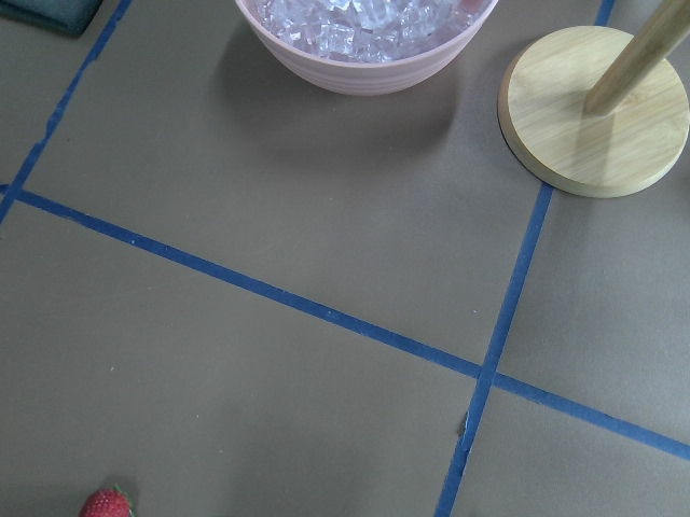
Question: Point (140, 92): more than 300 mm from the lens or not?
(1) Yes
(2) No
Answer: 1

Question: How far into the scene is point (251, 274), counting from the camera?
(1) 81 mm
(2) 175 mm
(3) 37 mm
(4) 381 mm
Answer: 4

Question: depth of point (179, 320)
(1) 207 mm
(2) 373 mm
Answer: 2

